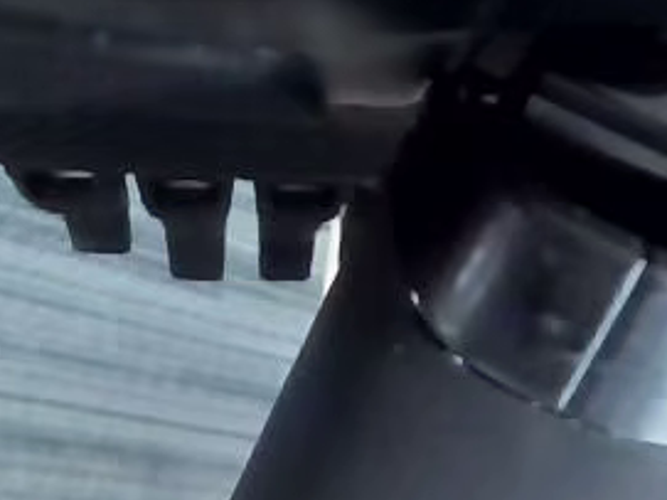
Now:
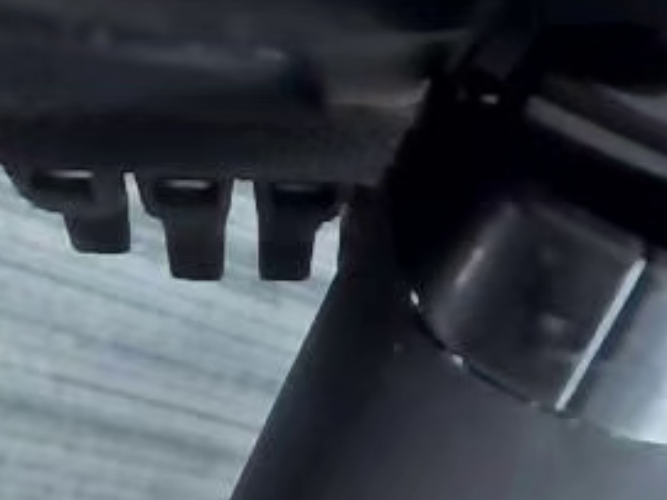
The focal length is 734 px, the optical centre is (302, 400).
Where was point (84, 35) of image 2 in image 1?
on the gripper
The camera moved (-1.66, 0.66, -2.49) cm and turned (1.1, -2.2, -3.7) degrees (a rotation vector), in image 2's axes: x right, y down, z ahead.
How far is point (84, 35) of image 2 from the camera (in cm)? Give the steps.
In image 1: it moves with the camera, so can't triangulate
Estimated depth ≈ 4.8 cm
